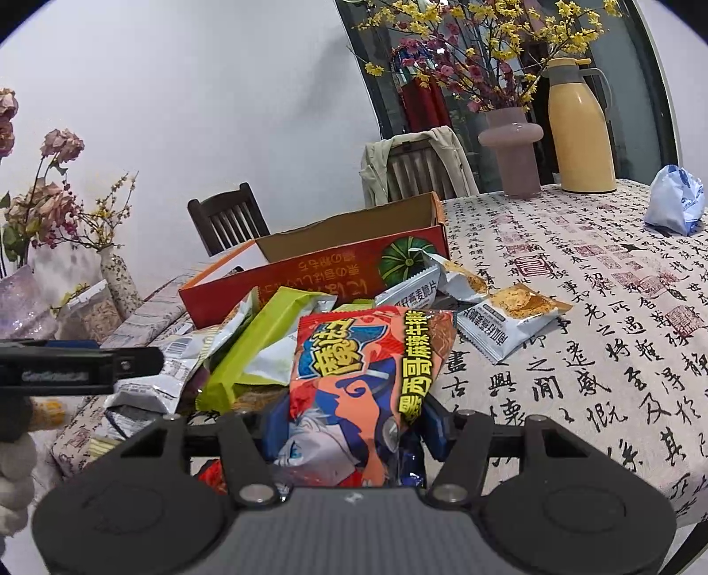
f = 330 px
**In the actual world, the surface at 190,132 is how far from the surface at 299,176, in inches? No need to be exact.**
The distance is about 37 inches.

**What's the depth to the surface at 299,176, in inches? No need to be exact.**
The camera is 76 inches from the surface at 299,176.

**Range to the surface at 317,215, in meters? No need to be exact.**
The depth is 2.05 meters.

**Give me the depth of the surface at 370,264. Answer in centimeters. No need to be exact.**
Estimated at 31 centimeters.

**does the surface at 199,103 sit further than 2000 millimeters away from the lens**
No

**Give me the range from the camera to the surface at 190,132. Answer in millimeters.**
It's about 1056 millimeters away.

